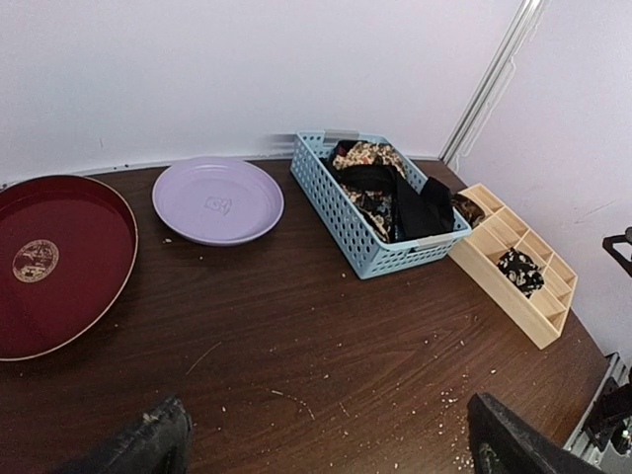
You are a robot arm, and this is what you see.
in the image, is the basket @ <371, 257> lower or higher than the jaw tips The basket @ <371, 257> is higher in the image.
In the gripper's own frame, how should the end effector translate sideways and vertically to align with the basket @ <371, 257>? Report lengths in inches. Go 2.2 inches right and 4.4 inches down.
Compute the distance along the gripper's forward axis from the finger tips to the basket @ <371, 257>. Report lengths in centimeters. It's 33.1 centimeters.
